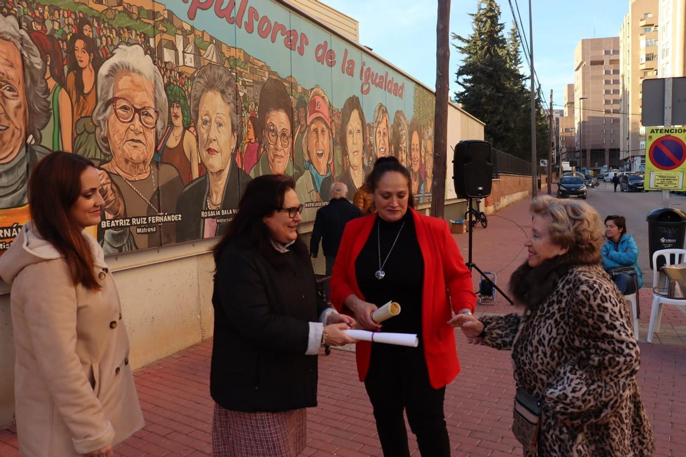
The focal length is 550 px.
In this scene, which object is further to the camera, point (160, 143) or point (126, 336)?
point (160, 143)

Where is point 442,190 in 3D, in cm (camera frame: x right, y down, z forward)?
(168, -65, 939)

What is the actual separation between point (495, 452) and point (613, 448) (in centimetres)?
177

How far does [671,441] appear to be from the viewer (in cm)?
382

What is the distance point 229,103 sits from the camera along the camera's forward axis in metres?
6.65

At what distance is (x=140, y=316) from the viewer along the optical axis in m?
5.39

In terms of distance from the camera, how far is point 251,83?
23.5 ft

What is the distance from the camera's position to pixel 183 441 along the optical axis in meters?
3.88

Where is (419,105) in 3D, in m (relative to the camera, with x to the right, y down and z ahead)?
(2.14, -3.43, 15.49)

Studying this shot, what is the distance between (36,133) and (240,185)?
277 cm

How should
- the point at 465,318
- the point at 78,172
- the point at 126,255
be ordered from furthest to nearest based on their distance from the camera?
the point at 126,255, the point at 465,318, the point at 78,172

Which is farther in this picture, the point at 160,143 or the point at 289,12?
the point at 289,12

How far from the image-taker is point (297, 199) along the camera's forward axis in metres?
2.23

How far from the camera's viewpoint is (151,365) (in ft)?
18.2

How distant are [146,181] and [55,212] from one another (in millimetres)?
3657

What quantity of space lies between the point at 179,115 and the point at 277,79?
2.30 meters

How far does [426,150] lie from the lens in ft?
53.1

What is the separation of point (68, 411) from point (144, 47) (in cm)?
444

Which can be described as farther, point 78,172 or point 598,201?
point 598,201

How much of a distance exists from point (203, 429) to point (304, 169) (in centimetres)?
517

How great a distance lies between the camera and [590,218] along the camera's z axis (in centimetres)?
219

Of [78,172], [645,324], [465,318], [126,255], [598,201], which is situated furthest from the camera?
[598,201]

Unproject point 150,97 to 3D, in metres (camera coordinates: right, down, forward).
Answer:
(-1.91, -1.29, 5.47)
